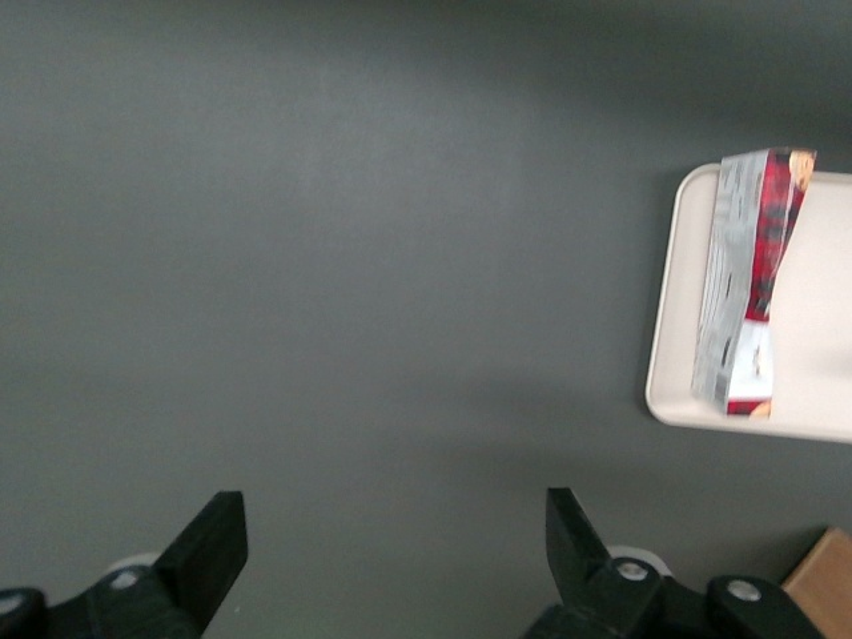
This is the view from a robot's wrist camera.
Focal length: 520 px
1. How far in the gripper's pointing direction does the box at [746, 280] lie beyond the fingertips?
12.5in
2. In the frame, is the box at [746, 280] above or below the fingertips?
above
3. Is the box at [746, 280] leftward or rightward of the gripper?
right
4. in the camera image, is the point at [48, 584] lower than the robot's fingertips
yes
